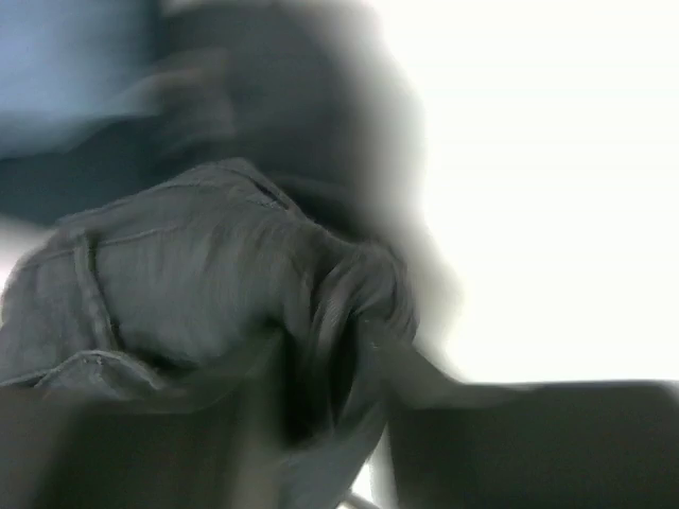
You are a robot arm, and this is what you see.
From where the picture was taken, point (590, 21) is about 19 centimetres away.
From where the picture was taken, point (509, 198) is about 23 centimetres away.
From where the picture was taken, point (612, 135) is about 20 centimetres away.
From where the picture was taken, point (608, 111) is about 20 centimetres away.
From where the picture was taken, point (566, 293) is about 22 centimetres away.
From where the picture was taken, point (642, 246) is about 19 centimetres away.
